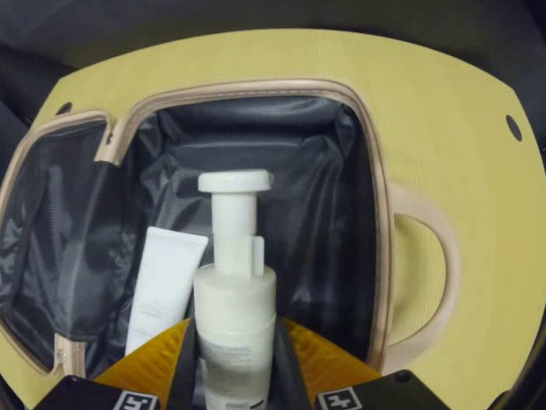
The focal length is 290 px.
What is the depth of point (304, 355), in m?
0.107
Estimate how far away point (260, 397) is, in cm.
12.4
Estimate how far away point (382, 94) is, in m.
0.315
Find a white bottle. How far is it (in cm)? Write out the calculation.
Pixel: (235, 282)
Endpoints: (194, 298), (274, 298)
Size in pixels = 274 - 194 = 80 px
Real size ≈ 3.3 cm
Depth = focal length × real size / size in pixels = 290 × 3.3 / 80 = 12.0 cm
